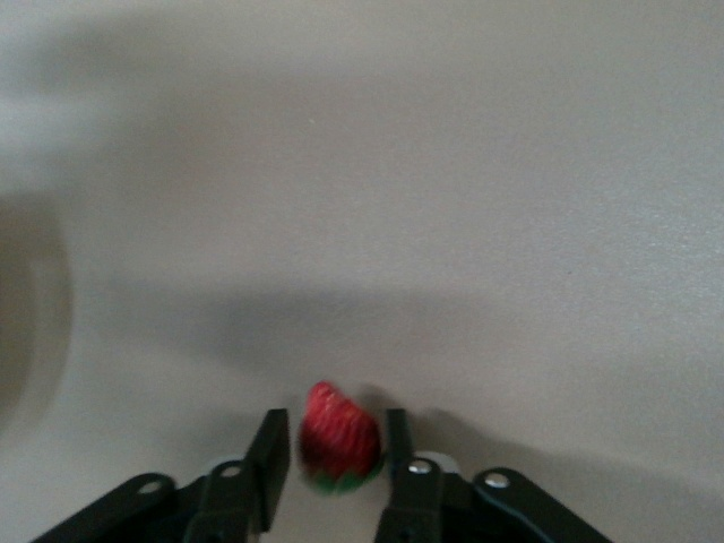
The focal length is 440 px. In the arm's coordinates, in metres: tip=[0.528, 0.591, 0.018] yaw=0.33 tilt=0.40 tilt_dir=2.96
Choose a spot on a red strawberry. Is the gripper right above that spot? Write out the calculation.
Red strawberry: pixel (341, 446)
Going straight down, the gripper lands at: (336, 432)
Gap right in the image ≈ 0.012 m
Gap up in the image ≈ 0.003 m
Image right, in the arm's axes = (cos(yaw), sin(yaw)) = (cos(0.33), sin(0.33)) = (0.946, 0.324)
Image up, in the arm's axes = (-sin(yaw), cos(yaw)) = (-0.324, 0.946)
Move = gap right · image right + gap up · image up = 0.012 · (0.946, 0.324) + 0.003 · (-0.324, 0.946) = (0.010, 0.007) m
New position = tip + move = (0.528, 0.591) + (0.010, 0.007) = (0.538, 0.598) m
Distance to move = √(0.010² + 0.007²) = 0.012 m
Lined up (within 0.02 m)? 0.012 < 0.02, so yes
